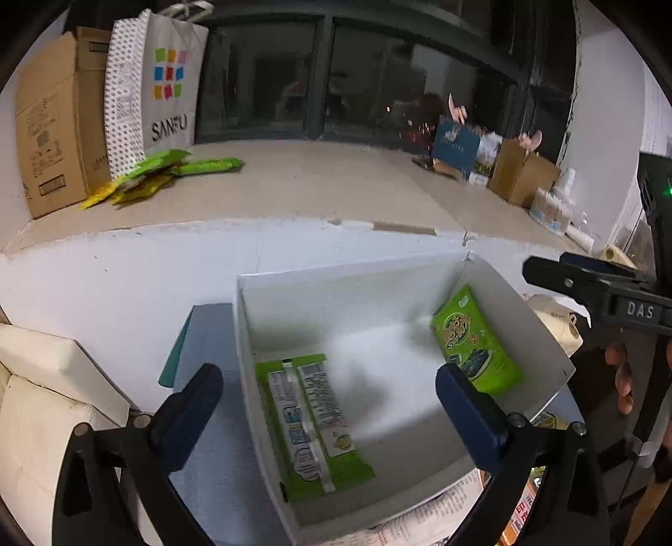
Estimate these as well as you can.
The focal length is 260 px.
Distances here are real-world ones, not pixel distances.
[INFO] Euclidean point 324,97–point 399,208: 529 mm
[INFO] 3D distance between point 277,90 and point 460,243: 678 mm
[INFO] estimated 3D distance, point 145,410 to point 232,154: 808 mm
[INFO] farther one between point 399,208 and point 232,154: Point 232,154
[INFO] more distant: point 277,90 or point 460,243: Point 277,90
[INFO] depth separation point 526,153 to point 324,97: 185 mm
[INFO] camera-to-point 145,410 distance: 616 mm
